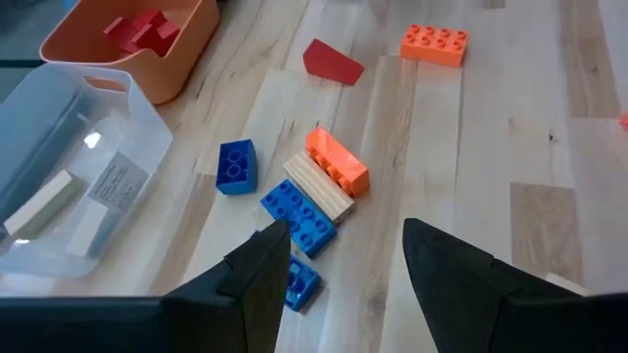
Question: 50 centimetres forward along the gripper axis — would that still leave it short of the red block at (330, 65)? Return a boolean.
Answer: false

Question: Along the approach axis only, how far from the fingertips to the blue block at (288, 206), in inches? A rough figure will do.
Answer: about 6 inches

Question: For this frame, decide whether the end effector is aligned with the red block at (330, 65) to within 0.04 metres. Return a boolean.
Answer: false

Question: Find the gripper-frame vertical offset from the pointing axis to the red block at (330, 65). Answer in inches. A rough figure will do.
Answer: up 2 inches

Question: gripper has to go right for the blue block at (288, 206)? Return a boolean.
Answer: false

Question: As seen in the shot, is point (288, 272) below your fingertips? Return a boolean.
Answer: true

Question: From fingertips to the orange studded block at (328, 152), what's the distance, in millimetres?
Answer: about 174 millimetres

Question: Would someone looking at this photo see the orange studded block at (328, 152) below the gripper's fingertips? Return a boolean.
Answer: false

